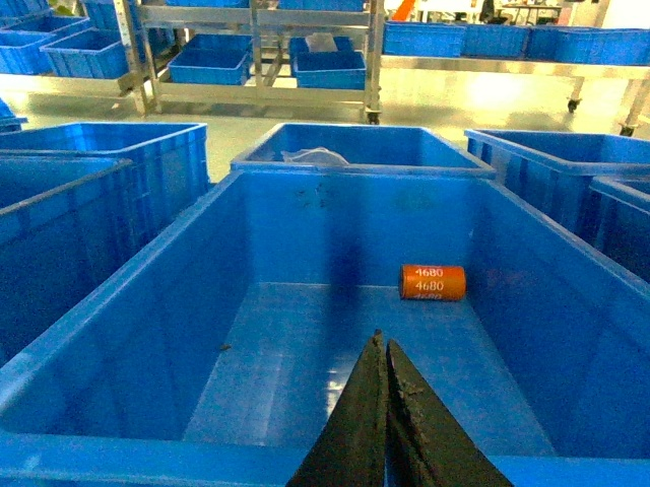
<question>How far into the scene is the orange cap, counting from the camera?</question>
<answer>~519 millimetres</answer>
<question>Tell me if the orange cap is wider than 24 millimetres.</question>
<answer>yep</answer>
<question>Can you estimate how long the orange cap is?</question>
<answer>~83 millimetres</answer>
